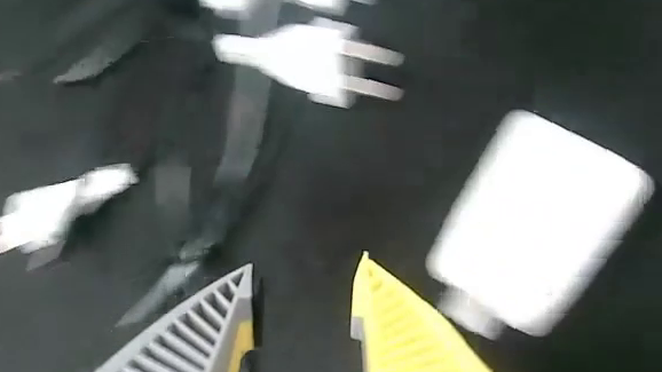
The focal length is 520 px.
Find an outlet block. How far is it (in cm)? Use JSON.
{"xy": [535, 227], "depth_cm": 14.9}
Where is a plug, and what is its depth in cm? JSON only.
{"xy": [306, 55], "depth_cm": 18.0}
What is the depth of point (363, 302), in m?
0.116
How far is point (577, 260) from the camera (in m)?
0.144
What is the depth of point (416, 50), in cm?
16.8
